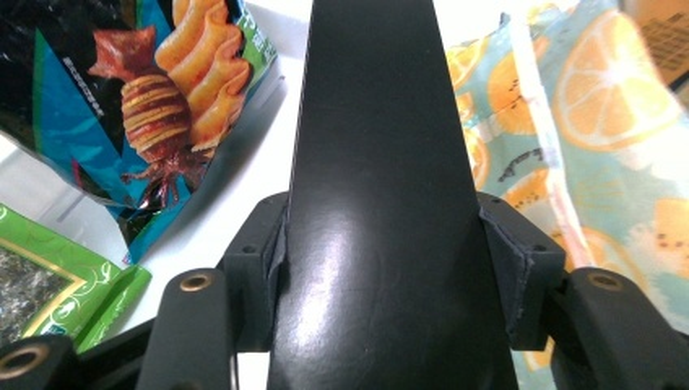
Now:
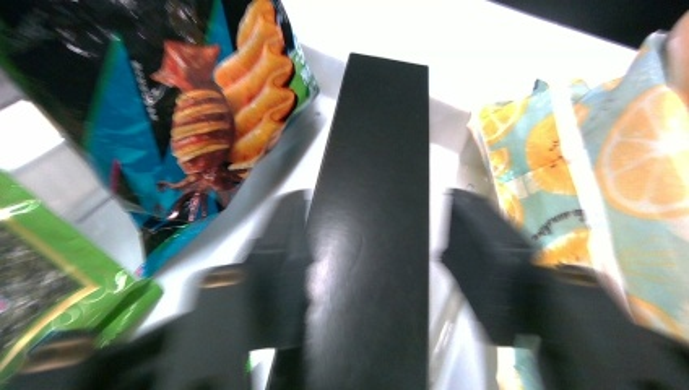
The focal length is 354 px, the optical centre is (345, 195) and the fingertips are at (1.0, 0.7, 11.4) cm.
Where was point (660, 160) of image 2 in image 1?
[610, 90]
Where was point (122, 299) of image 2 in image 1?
[112, 288]
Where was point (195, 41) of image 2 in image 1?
[126, 26]
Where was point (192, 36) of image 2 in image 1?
[121, 20]
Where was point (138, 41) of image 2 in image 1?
[64, 36]
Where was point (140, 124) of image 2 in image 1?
[88, 121]
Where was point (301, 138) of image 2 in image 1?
[266, 107]
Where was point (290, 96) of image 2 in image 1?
[244, 66]
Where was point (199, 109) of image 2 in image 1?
[146, 97]
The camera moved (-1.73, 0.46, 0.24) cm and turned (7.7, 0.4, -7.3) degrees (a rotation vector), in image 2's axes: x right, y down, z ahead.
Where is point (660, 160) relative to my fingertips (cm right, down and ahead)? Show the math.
In image 1: (610, 90)
Lens distortion: small
With the camera's turn undone = (610, 90) rotated by (-7.7, -0.4, 7.3) degrees = (608, 173)
Parallax in x = 608 - 660 = -52 px
Pixels from centre = 608 - 345 = 263 px
Depth = (focal length * move right - pixels from centre * move ahead) / parallax = (354 * (-1.73) - 263 * 0.24) / (-52) = (-612.42 - 63.12) / (-52) = -675.54 / (-52) = 13.0 cm
Right of the camera = (x - centre x) * depth / focal length = (660 - 345) * 13.0 / 354 = 11.6 cm
Down from the camera = (y - centre y) * depth / focal length = (160 - 195) * 13.0 / 354 = -1.3 cm
From the fingertips = (right, down, depth) - fingertips = (11.6, -1.3, 13.0) - (1.0, 0.7, 11.4) = (10.6, -2.0, 1.6) cm
Would the fingertips close on that exact spot? no
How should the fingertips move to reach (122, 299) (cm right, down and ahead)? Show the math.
In image 1: (112, 288)
Lens distortion: small
With the camera's turn undone = (112, 288) rotated by (-7.7, -0.4, 7.3) degrees = (85, 309)
Parallax in x = 85 - 122 = -37 px
Pixels from centre = 85 - 345 = -260 px
Depth = (focal length * move right - pixels from centre * move ahead) / parallax = (354 * (-1.73) - (-260) * 0.24) / (-37) = (-612.42 - (-62.4)) / (-37) = -550.02 / (-37) = 14.9 cm
Right of the camera ~ -9.5 cm
Down from the camera ~ 4.5 cm
From the fingertips = (right, down, depth) - fingertips = (-9.5, 4.5, 14.9) - (1.0, 0.7, 11.4) = (-10.5, 3.8, 3.5) cm
Would the fingertips close on that exact spot? no
